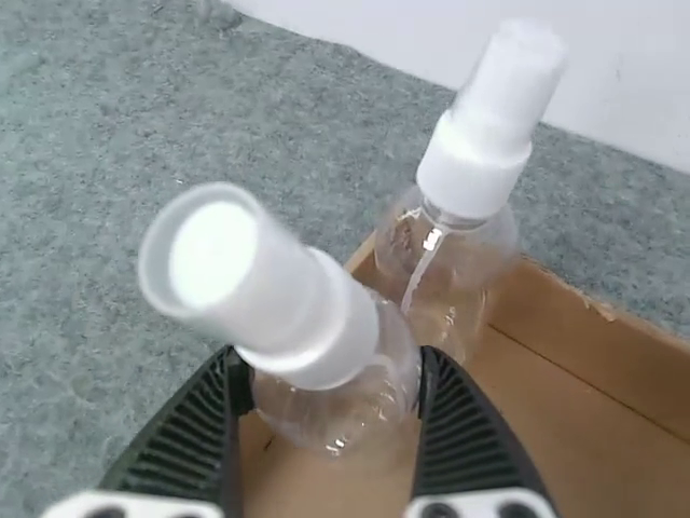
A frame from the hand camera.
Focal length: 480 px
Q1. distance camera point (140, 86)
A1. 0.339 m.

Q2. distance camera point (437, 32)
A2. 0.336 m.

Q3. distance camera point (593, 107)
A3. 0.324 m.

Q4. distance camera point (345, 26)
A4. 0.371 m.

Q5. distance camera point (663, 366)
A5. 0.197 m.

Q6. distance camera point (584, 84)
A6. 0.316 m.

